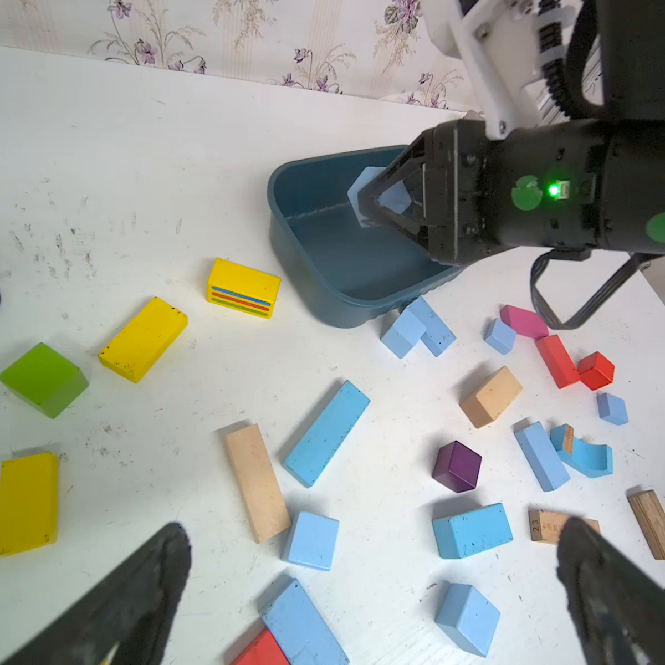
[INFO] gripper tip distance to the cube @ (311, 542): 0.19 m
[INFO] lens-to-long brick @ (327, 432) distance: 0.31 m
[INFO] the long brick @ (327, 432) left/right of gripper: left
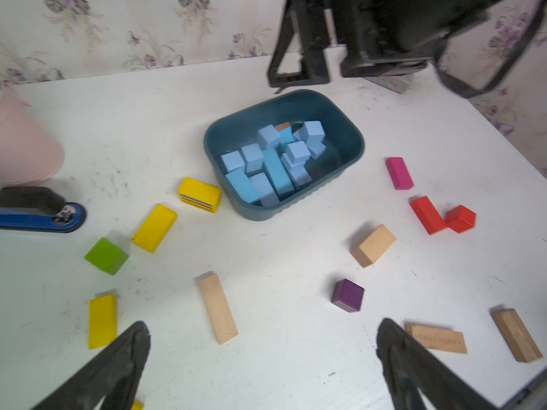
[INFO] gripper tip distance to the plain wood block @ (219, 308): 0.21 m
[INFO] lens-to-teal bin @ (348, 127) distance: 0.40 m
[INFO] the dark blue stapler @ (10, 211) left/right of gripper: left
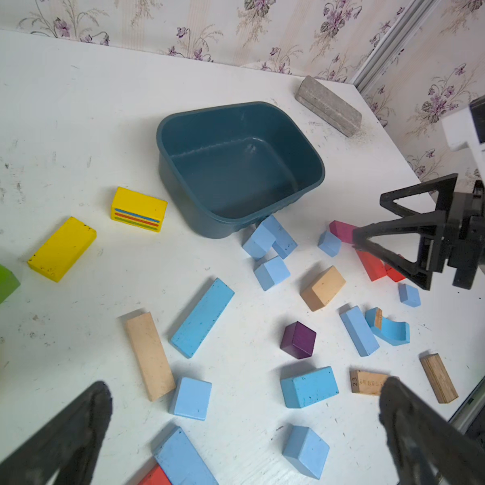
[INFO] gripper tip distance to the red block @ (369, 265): 0.42 m
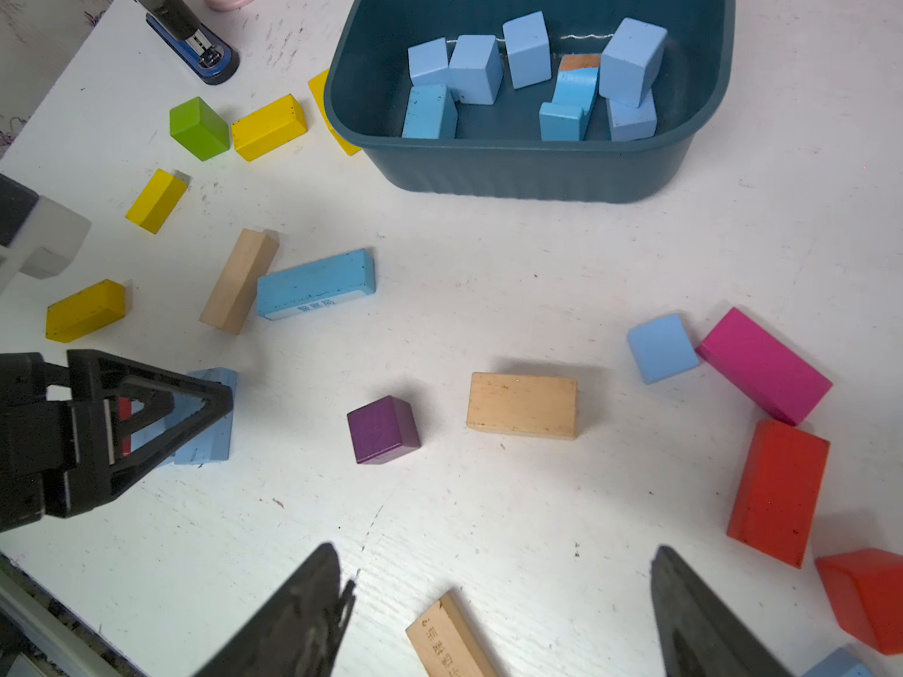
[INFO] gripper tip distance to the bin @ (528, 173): 0.21 m
